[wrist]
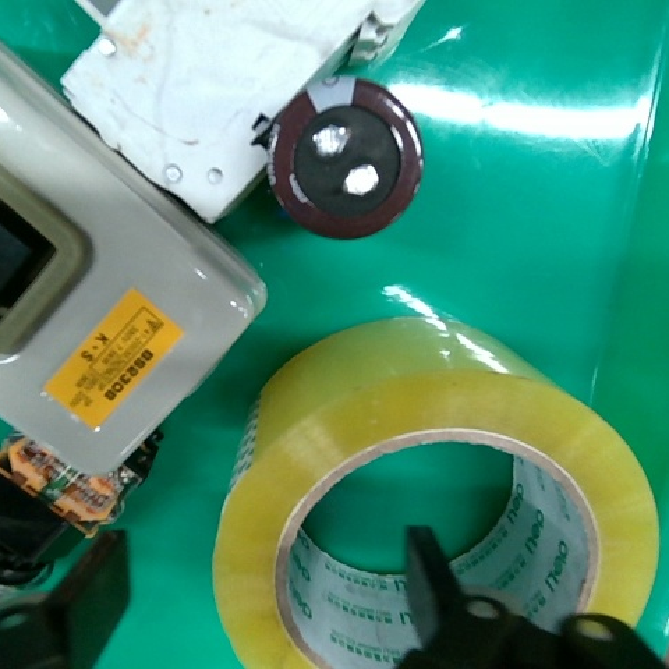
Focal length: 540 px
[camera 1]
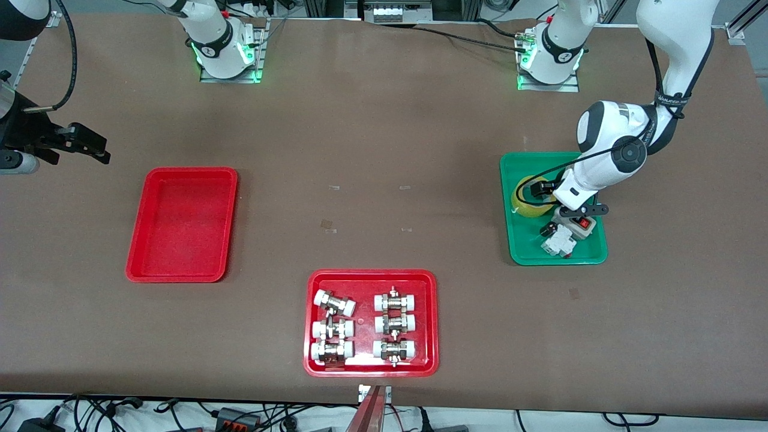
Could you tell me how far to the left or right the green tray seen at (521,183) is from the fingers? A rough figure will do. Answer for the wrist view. 7 cm right
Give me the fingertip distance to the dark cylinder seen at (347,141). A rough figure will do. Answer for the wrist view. Around 12 cm
